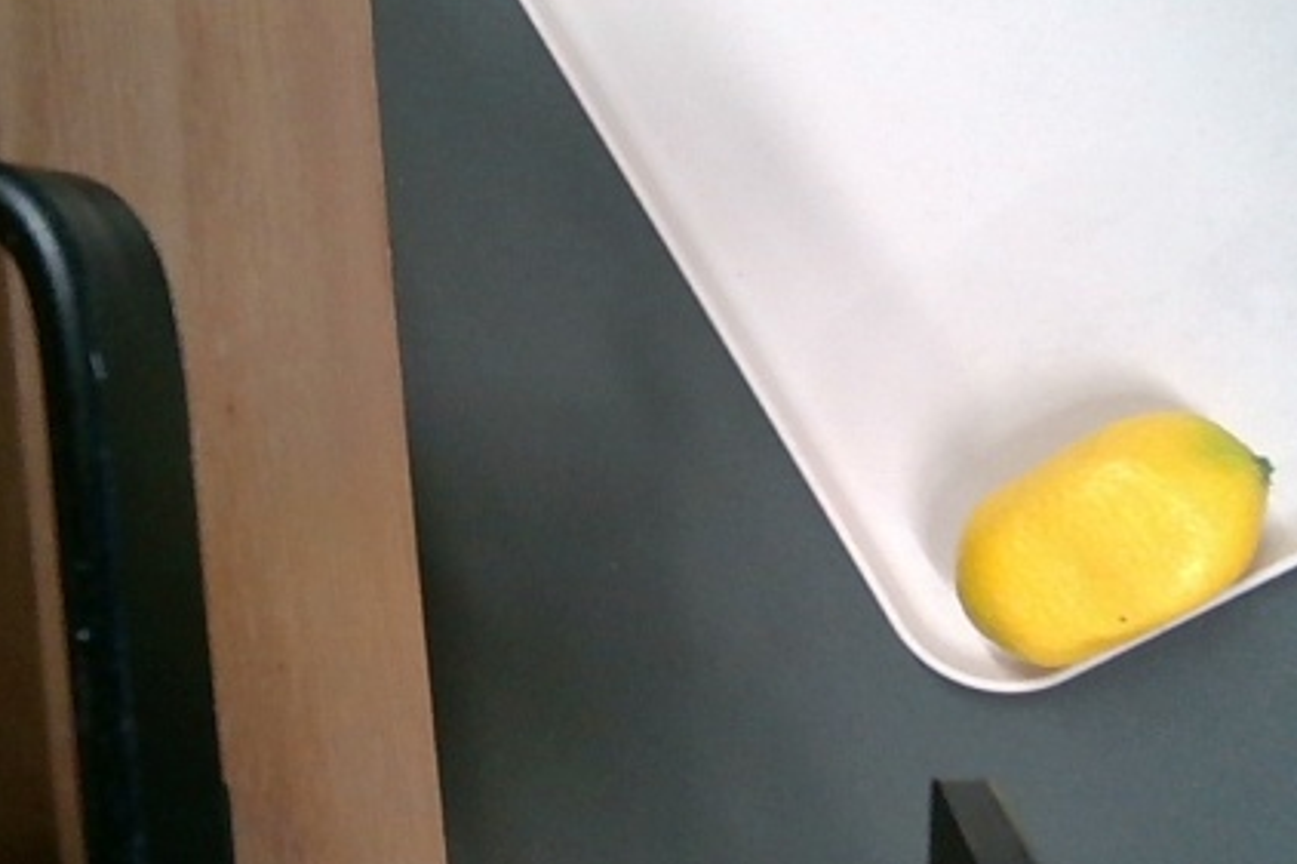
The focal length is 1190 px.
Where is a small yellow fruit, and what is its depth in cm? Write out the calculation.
Position in the image: (1126, 530)
Edges: (972, 613), (1258, 459)
Size in pixels = √((1258 - 972)² + (613 - 459)²) = 325 px
Physical size ≈ 8.1 cm
Distance = focal length · physical size / size in pixels = 1190 · 8.1 / 325 = 29.7 cm
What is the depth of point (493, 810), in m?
0.415
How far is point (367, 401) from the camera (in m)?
0.217
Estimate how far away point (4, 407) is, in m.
0.141
